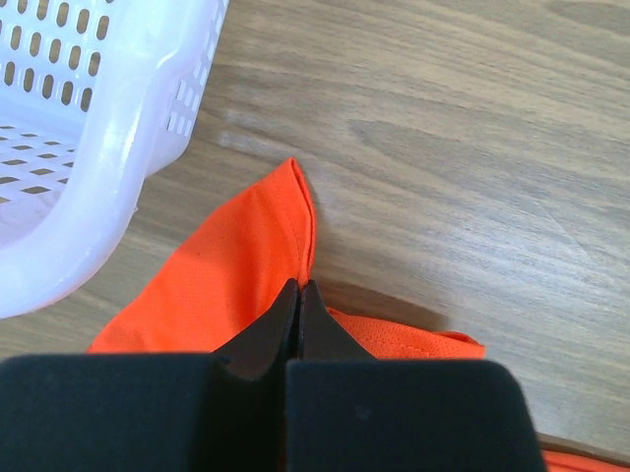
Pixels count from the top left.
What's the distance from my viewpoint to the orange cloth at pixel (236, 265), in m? 0.168 m, roughly.
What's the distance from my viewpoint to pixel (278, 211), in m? 0.168 m, roughly.
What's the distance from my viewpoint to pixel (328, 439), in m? 0.029 m, roughly.
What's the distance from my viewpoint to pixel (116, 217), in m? 0.072 m, roughly.
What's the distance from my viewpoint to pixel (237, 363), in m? 0.073 m, roughly.
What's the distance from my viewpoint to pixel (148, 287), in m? 0.180 m, roughly.
